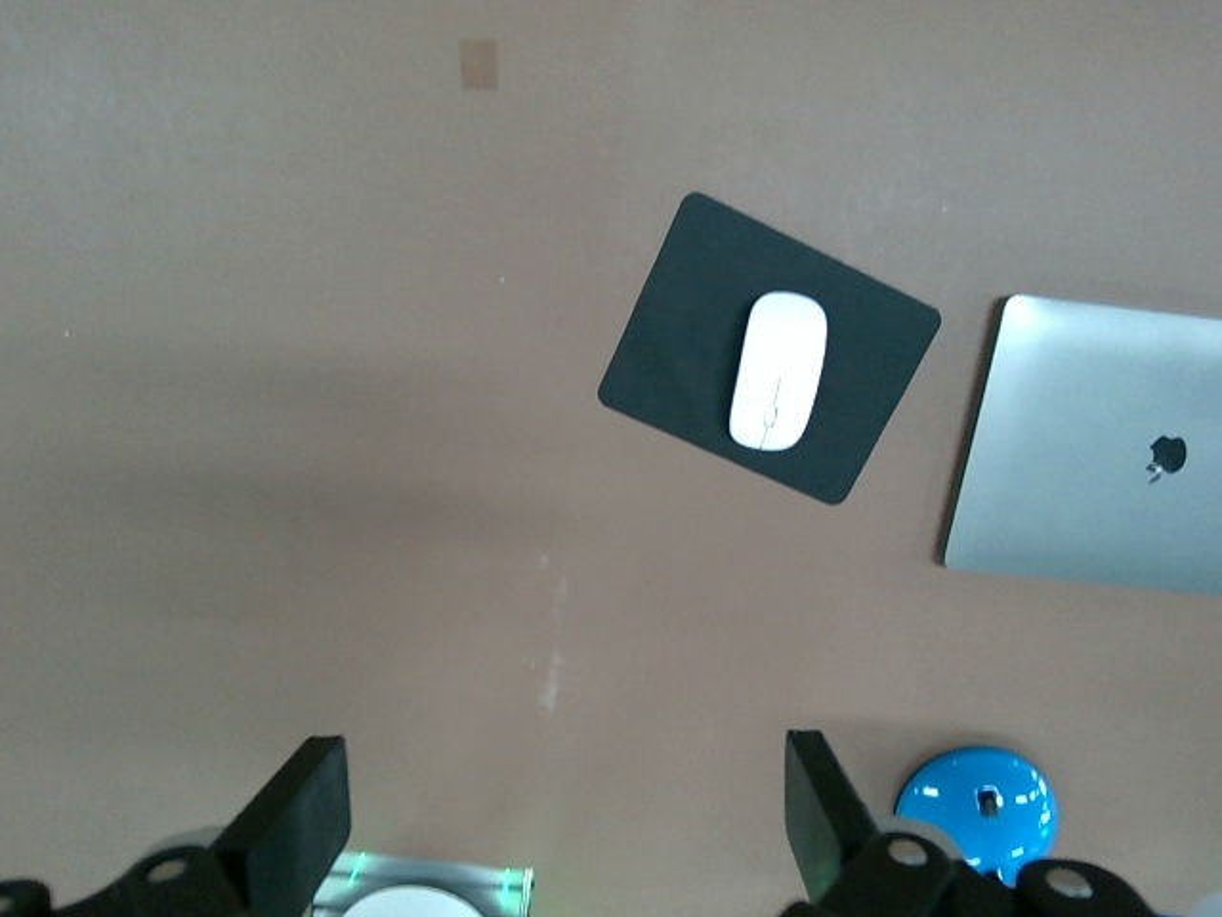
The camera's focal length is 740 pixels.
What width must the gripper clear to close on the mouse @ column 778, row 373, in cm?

5.8 cm

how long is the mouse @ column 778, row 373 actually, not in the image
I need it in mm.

114 mm

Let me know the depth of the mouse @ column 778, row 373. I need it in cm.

52.9 cm

